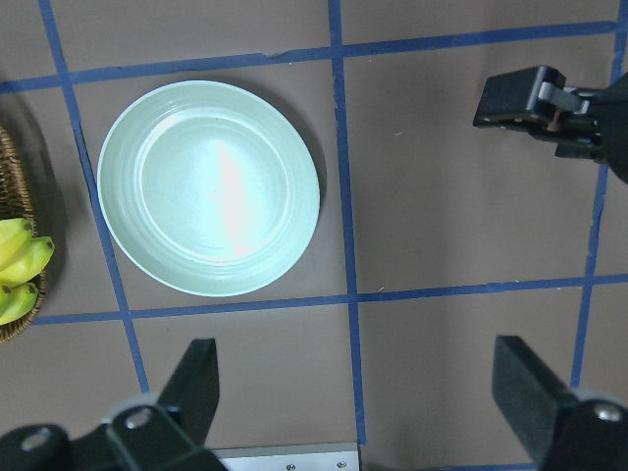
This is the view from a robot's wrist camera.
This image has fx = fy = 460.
Give me the depth of the mint-green plate.
423 mm
Give your best guess for how wide the mint-green plate is.
196 mm
